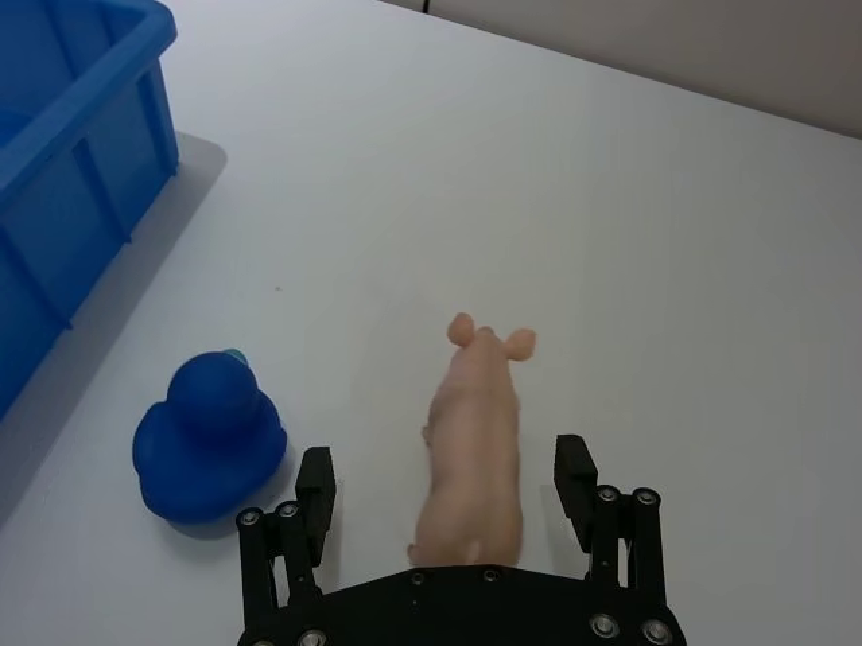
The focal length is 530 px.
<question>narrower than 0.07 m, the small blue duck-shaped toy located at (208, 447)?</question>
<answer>Yes.</answer>
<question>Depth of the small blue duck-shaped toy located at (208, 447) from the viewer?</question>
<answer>About 163 mm.</answer>
